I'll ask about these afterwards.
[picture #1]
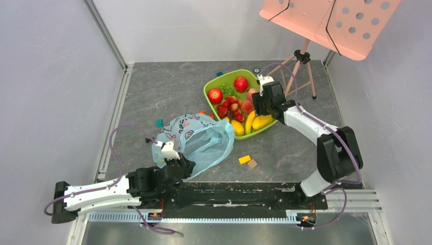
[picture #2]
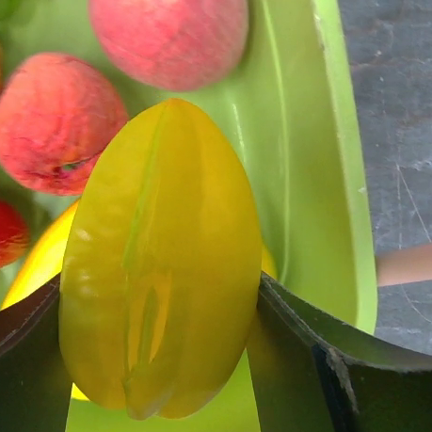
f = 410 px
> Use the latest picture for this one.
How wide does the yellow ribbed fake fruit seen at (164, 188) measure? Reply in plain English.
It measures about 5.5 cm.
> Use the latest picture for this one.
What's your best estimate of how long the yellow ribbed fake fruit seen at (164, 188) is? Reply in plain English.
It's about 9.0 cm long.
